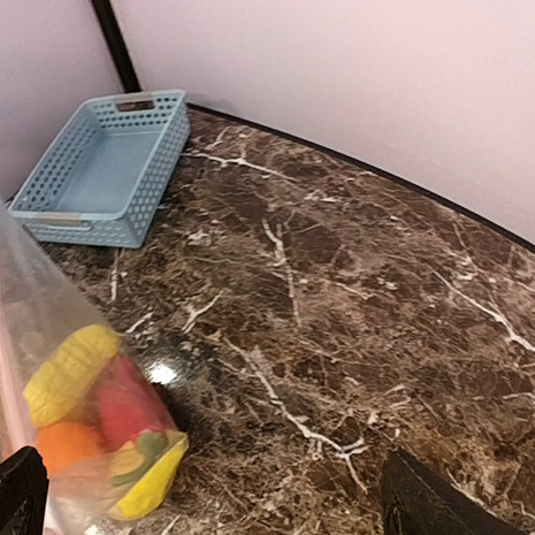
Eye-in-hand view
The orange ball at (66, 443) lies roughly 11 inches from the fingertips.
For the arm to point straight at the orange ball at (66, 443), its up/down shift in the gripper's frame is 7 inches down.
